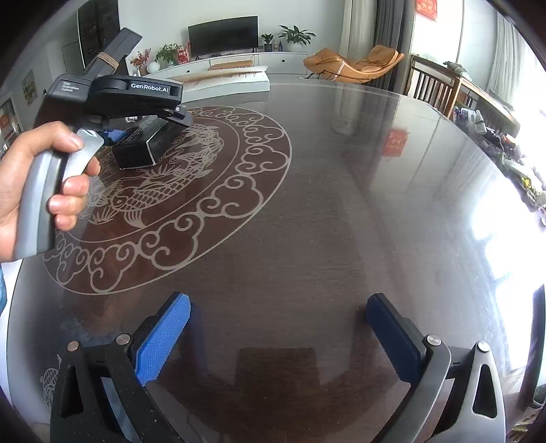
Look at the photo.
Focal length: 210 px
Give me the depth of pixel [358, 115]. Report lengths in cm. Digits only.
27.9

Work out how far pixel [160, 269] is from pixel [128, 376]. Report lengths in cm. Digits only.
9.2

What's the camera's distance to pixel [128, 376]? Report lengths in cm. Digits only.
4.2

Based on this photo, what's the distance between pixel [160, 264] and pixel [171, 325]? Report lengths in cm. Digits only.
5.6

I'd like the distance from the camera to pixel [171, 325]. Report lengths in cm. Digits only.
8.5

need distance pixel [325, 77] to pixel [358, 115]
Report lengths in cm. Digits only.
175.7

